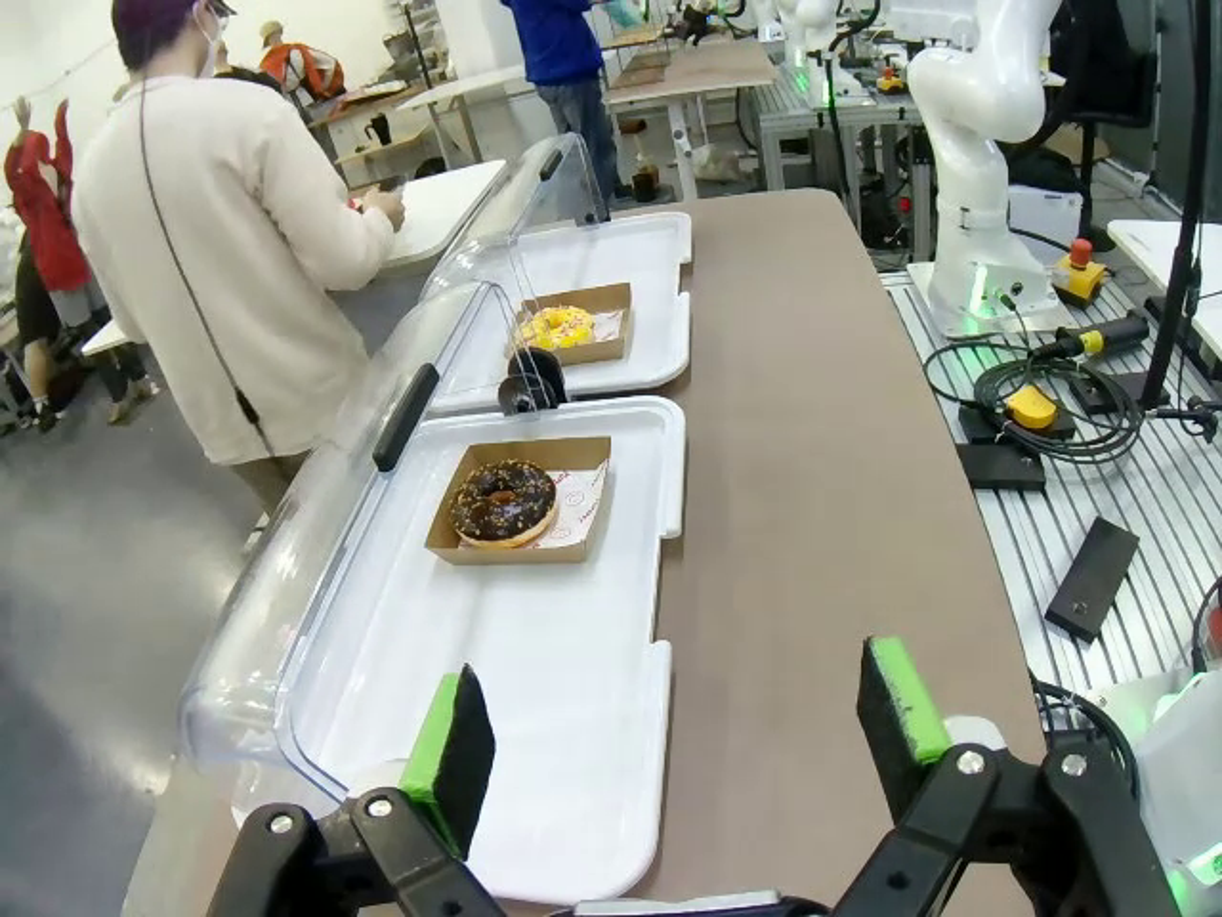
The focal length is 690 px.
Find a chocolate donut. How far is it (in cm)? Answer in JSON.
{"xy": [503, 507], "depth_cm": 57.2}
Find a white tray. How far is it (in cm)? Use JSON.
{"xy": [562, 650], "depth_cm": 48.7}
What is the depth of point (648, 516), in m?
0.567
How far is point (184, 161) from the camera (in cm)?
66.4
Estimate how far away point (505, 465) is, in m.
0.614
